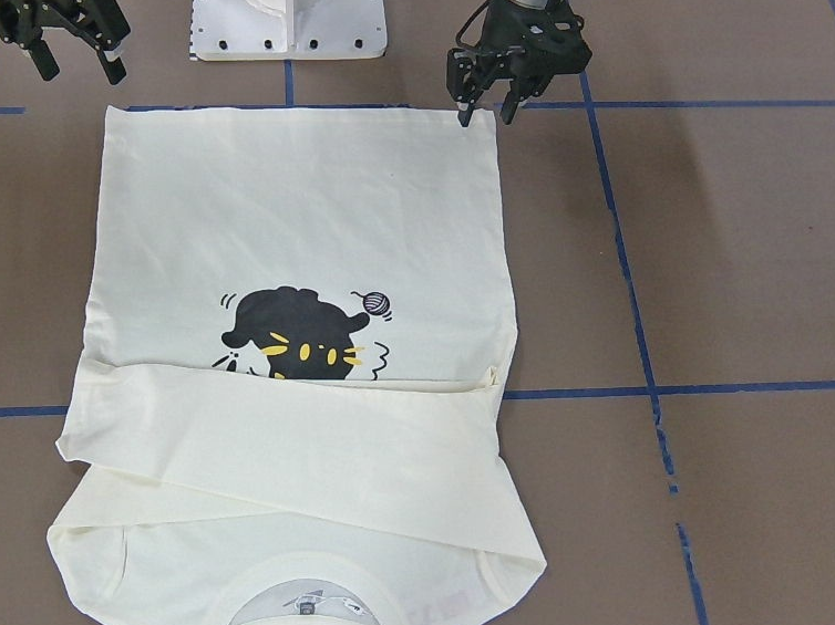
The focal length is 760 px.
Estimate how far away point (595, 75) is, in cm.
104.8
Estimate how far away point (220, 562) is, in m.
0.76
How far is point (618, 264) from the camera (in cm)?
92.5
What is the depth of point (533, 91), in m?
0.94
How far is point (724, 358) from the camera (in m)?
0.88
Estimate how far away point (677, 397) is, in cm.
85.4
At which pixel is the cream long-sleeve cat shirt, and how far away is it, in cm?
(289, 436), 81.2 cm
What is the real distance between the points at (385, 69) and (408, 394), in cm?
45.9
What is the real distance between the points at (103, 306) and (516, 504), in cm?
49.7
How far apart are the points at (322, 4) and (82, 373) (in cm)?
59.1
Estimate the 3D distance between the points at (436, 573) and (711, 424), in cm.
35.1
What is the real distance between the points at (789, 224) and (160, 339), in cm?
78.5
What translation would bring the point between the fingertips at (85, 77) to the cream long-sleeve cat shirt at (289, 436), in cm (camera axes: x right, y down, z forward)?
21.4, 37.9, 0.9
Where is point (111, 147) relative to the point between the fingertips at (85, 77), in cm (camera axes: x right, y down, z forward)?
-1.8, 4.4, 14.5
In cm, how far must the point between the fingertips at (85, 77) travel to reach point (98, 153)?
16.6
